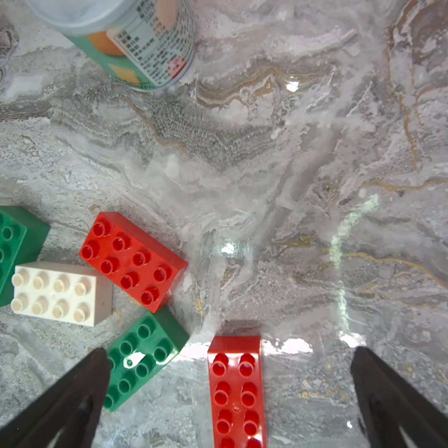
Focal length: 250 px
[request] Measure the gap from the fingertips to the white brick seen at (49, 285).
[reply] Approximately 5.6in
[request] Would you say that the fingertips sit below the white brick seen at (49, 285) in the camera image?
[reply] Yes
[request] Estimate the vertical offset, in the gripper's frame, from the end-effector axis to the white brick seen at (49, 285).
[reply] 1.0in down
